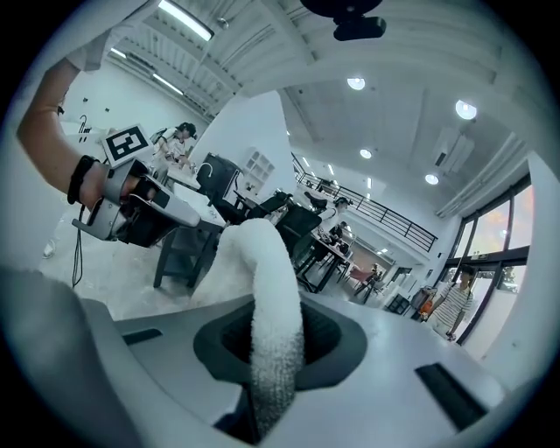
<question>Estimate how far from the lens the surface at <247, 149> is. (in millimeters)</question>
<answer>3262</answer>
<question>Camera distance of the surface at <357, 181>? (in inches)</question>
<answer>254.9</answer>
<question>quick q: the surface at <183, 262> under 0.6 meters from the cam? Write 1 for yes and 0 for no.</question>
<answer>0</answer>
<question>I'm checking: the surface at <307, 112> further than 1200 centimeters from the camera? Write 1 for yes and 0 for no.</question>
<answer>0</answer>
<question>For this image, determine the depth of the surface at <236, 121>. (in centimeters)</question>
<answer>244.2</answer>
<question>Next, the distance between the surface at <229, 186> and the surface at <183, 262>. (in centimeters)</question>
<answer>168.8</answer>
